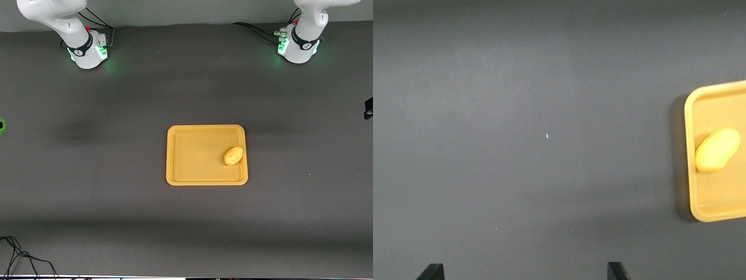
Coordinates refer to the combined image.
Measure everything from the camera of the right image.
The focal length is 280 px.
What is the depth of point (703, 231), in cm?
58.7
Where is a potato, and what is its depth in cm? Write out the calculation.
Position in the image: (717, 149)
Edges: (705, 139), (728, 161)
Apparent size = sqrt((728 - 705)**2 + (161 - 139)**2) = 32 px
Real size ~ 5.7 cm
Distance = focal length * real size / apparent size = 280 * 5.7 / 32 = 49.9 cm
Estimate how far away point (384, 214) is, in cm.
58.3
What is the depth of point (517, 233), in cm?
58.9
